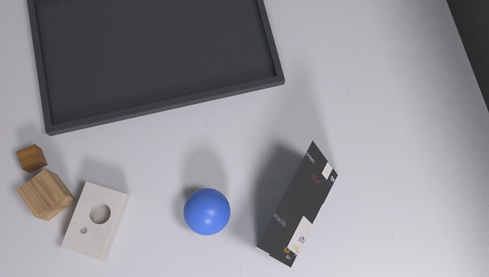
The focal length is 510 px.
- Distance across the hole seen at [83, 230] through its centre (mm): 8 mm
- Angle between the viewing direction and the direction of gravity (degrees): 15°
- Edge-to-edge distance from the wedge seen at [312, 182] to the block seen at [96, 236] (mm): 150 mm
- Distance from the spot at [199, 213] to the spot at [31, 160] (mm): 199 mm
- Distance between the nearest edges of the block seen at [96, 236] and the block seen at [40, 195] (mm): 10 mm
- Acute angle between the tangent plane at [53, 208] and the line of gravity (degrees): 0°
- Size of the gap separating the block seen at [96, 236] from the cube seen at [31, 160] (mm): 56 mm
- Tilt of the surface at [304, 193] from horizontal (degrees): 60°
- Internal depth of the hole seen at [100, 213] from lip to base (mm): 17 mm
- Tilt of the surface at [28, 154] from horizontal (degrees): 0°
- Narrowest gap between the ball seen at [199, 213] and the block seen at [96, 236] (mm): 65 mm
